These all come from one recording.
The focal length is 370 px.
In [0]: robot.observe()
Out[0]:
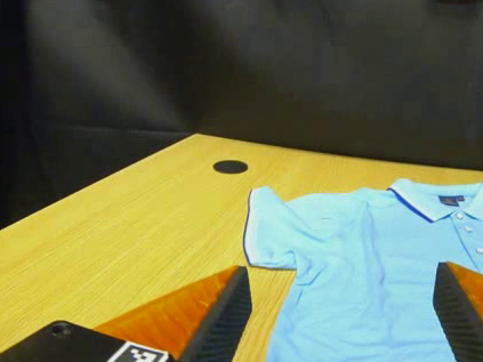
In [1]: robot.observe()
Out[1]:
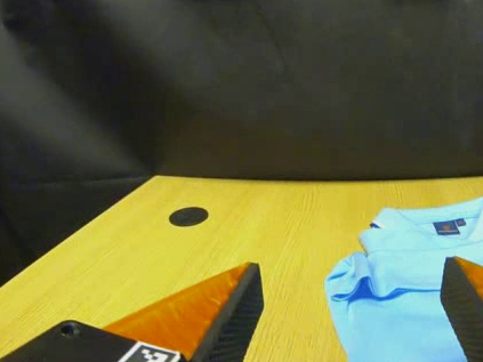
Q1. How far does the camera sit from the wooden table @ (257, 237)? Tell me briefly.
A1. Roughly 402 mm from the viewpoint.

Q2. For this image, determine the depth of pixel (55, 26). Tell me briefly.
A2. About 514 mm from the camera.

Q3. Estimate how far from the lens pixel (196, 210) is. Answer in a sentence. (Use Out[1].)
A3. It's 478 mm away.

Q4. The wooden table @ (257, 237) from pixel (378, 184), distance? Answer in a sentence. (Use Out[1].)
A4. It comes to 202 mm.

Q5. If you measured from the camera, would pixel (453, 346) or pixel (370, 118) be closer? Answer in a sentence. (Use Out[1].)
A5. Pretty sure it's pixel (453, 346).

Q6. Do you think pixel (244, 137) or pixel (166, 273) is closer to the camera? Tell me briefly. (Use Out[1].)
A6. Pixel (166, 273), I think.

